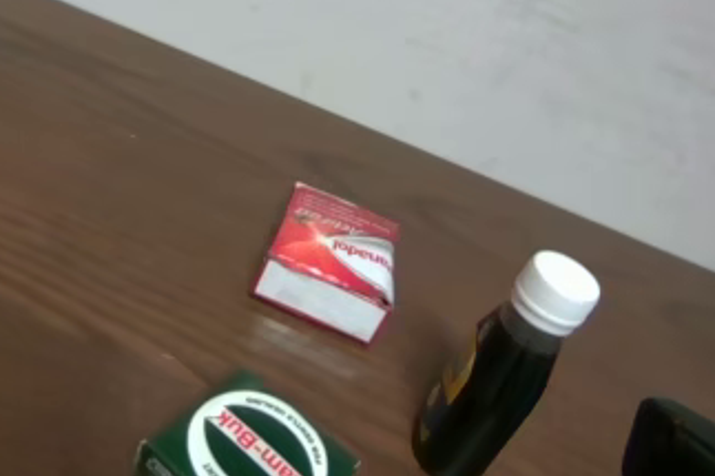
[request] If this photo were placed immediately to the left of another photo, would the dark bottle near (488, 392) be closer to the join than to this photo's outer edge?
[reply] yes
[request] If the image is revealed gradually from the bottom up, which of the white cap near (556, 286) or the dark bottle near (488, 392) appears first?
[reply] the dark bottle
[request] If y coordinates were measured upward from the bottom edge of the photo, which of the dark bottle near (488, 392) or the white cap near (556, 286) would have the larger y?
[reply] the white cap
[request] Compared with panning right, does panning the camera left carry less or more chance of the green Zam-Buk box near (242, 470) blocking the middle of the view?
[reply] more
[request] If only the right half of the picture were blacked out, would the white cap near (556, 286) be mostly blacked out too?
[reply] yes
